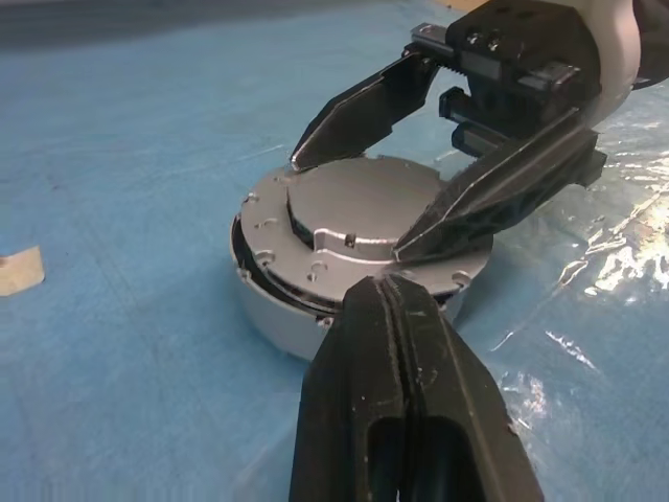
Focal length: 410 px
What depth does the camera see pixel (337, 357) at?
approx. 6.9 cm
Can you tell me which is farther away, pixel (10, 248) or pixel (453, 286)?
pixel (10, 248)
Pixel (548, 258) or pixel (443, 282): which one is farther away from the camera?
pixel (548, 258)
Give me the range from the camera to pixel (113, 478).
approx. 12.5 cm
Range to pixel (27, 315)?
approx. 16.6 cm
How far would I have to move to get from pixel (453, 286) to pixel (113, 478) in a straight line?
approx. 11.9 cm
